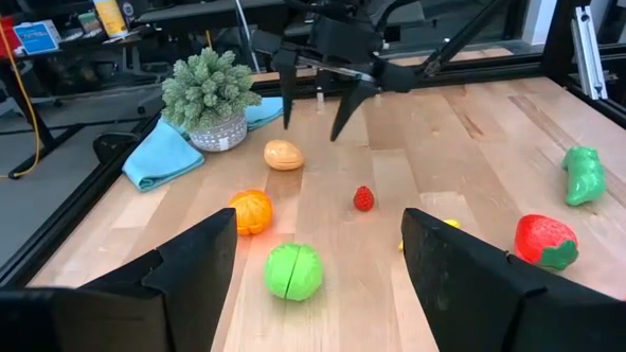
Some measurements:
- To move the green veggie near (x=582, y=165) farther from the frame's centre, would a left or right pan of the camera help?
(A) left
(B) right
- A
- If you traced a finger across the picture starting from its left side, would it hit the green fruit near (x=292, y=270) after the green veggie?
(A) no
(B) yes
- A
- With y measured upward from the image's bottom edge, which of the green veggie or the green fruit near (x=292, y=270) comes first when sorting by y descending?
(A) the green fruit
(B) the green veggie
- B
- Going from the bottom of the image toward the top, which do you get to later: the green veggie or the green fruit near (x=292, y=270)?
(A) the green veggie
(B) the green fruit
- A
